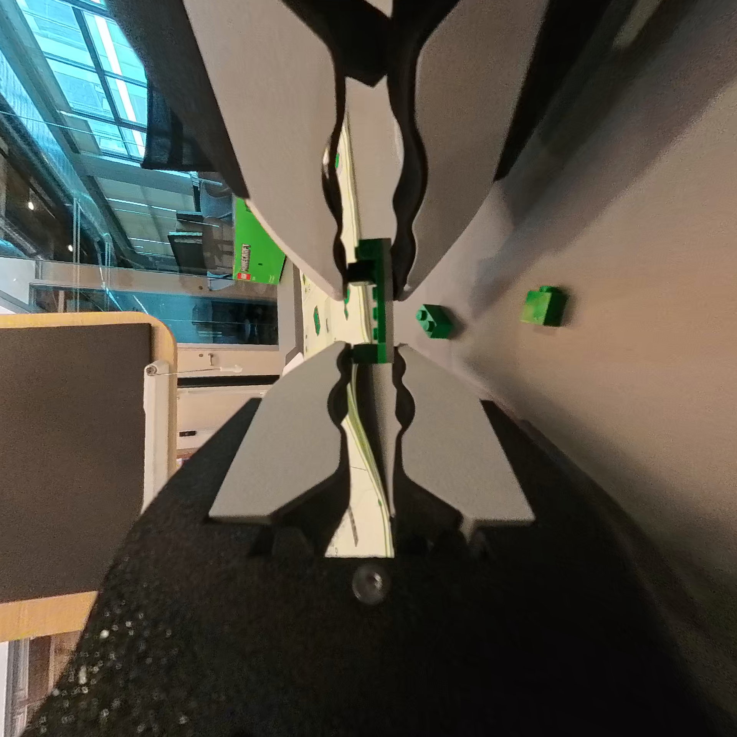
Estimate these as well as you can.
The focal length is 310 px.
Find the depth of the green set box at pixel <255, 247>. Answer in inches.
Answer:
~18.0 inches
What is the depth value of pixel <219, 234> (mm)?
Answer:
~3633 millimetres
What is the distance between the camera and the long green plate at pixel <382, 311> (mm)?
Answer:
~120 millimetres
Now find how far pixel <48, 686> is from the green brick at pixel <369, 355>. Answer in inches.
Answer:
~196.0 inches
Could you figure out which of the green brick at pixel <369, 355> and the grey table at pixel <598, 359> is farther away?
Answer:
The green brick
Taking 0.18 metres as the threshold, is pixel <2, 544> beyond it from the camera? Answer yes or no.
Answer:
Yes
